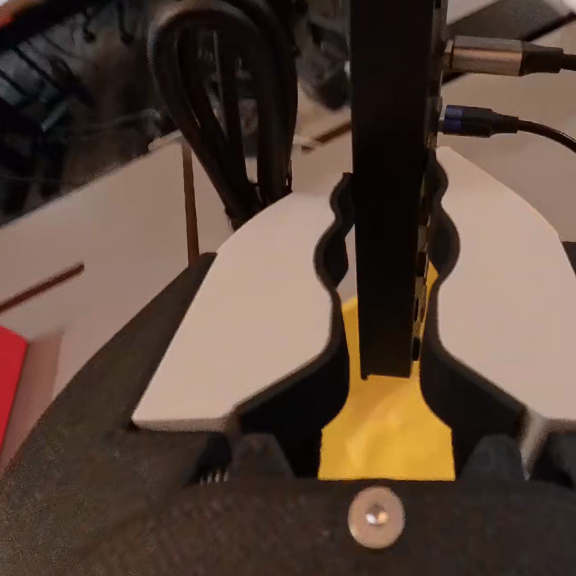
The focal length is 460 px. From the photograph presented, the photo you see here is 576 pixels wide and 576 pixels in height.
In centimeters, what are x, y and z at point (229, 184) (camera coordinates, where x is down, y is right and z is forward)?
(-2.8, -1.4, 12.3)

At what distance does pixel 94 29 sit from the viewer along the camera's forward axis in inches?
117.25

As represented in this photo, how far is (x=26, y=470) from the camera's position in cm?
7.2

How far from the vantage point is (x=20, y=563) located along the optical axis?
2.50 inches

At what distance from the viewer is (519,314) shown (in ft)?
0.247

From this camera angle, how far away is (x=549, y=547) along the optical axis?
4.9 cm

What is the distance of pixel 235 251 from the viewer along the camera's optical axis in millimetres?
98

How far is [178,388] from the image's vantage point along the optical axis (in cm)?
7.7

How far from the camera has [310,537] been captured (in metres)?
0.055

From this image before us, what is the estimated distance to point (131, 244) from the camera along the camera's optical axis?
2.148 ft
